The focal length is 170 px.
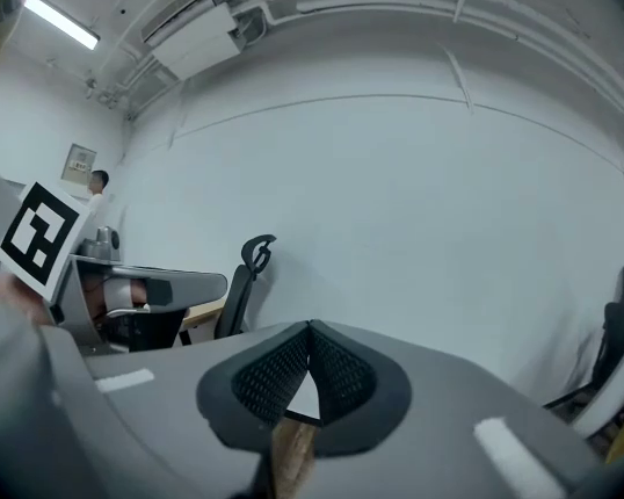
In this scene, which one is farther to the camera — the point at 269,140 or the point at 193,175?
the point at 193,175

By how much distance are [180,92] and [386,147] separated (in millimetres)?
2817

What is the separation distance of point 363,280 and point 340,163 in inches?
25.46

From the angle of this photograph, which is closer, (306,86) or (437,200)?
(437,200)

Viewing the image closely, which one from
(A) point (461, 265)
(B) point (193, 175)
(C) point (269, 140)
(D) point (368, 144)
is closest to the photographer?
(A) point (461, 265)

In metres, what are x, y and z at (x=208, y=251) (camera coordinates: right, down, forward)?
(-0.727, 0.020, 1.132)

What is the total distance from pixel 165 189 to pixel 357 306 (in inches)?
76.03

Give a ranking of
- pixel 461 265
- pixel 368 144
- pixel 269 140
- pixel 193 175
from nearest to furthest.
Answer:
pixel 461 265, pixel 368 144, pixel 269 140, pixel 193 175

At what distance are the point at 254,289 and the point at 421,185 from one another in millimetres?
1089

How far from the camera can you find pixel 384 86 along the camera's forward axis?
0.846m

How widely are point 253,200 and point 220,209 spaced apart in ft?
0.909

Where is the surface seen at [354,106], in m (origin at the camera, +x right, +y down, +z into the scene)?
(0.273, -0.905, 0.900)

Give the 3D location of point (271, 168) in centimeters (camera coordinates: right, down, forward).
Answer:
(-25.4, -50.9, 103.2)

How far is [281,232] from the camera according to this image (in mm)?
982

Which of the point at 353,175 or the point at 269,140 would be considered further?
the point at 269,140

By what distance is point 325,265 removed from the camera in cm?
90.2

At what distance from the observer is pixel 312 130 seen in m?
0.971

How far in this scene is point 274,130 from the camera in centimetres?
105.0

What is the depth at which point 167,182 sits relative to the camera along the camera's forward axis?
53.37 inches

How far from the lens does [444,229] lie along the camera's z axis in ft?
2.453

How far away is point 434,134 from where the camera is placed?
2.514ft

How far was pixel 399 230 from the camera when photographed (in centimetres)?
81.1

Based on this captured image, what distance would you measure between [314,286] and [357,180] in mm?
605
